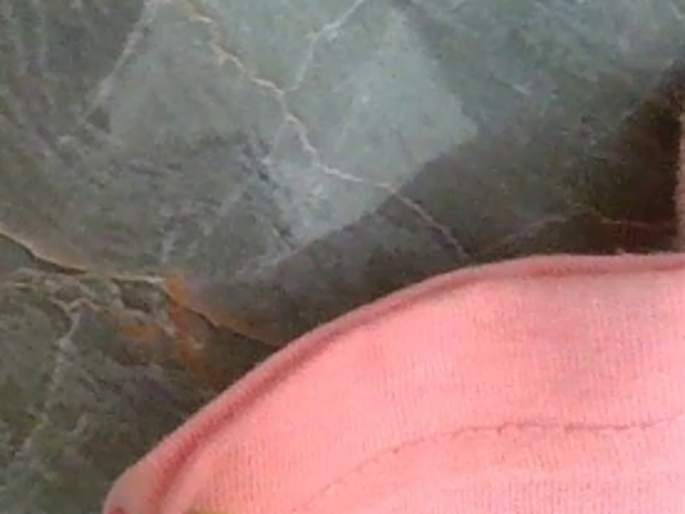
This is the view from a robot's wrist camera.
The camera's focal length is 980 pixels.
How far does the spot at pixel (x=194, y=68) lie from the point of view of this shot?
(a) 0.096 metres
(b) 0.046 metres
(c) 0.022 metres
a
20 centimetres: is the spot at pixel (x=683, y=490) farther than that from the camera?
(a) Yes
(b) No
b
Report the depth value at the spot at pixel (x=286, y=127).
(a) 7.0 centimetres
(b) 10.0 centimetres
b
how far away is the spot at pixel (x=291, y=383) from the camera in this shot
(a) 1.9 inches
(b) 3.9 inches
b
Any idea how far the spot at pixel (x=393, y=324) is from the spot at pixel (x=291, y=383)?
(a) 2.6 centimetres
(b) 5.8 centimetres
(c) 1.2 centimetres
c
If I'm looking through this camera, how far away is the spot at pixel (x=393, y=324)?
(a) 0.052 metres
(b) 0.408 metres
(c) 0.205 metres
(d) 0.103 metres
d
